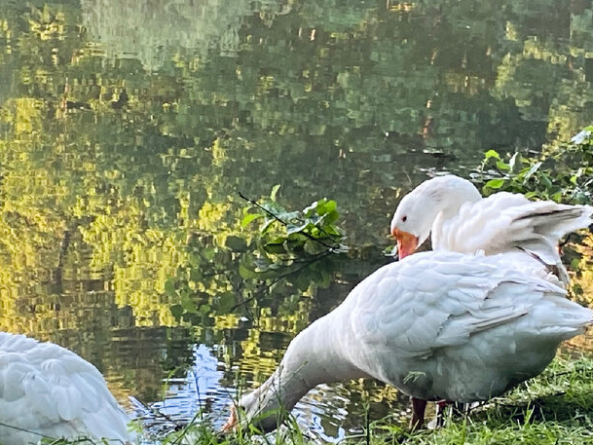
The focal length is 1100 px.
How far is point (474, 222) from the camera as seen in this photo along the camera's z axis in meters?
6.29

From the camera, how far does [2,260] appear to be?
7307mm

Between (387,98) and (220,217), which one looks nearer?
(220,217)

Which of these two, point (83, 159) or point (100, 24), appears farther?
point (100, 24)

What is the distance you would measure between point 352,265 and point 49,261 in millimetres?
2097

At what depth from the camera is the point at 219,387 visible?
613 cm

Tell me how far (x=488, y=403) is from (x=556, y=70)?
337 inches

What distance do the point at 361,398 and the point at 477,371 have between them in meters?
1.62

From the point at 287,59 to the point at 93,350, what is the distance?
6324 mm

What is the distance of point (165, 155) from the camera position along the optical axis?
9305 mm

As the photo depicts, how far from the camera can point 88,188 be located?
27.9 feet

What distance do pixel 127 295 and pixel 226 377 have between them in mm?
1070

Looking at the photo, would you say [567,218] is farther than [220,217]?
No

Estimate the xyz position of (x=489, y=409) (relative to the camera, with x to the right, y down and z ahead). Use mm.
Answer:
(827, 802, 4684)

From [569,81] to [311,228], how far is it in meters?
5.63

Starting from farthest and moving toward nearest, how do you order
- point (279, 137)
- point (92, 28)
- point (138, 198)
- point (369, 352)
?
point (92, 28), point (279, 137), point (138, 198), point (369, 352)

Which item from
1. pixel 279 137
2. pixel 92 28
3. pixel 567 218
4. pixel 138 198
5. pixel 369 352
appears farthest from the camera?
pixel 92 28

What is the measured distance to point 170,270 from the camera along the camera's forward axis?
742 cm

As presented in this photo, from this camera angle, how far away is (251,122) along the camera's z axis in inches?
402

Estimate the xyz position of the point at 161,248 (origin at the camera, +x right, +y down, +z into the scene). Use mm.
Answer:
(-944, 184, 7685)

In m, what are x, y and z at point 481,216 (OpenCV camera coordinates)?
(1.06, -0.03, 6.28)

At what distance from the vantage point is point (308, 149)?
974 centimetres

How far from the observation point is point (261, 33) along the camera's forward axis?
1298cm
